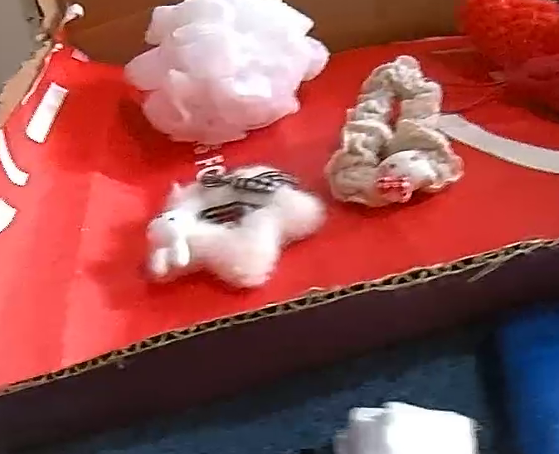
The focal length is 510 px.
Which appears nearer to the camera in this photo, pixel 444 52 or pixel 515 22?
pixel 515 22

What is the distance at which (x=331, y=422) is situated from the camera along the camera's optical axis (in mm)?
125

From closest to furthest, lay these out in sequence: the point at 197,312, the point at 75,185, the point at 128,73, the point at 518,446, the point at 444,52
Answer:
the point at 518,446, the point at 197,312, the point at 75,185, the point at 128,73, the point at 444,52

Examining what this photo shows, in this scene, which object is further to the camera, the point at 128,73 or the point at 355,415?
the point at 128,73

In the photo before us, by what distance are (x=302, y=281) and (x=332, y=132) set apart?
102 mm

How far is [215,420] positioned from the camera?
0.431 feet

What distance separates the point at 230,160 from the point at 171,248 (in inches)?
3.21

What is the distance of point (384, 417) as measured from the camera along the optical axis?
4.22 inches

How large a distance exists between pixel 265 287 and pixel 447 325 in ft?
0.199

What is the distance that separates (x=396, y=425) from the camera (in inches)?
4.13

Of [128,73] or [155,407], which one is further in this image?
[128,73]

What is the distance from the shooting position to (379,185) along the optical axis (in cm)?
17.7

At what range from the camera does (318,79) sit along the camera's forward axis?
0.990 feet

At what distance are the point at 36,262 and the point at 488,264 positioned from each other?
0.480ft

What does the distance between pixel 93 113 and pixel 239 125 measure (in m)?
0.086

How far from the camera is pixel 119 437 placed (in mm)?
131

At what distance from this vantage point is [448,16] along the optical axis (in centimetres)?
33.6

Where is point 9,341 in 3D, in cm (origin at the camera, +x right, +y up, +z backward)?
(-8.4, -2.9, -13.9)

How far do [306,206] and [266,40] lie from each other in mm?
99

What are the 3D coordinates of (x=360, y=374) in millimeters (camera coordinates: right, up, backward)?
(22, -40, -134)

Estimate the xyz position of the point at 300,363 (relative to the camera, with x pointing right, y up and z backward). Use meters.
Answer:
(0.005, -0.034, -0.125)

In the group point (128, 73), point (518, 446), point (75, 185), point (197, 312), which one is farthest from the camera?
point (128, 73)

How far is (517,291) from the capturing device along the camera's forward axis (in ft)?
0.395
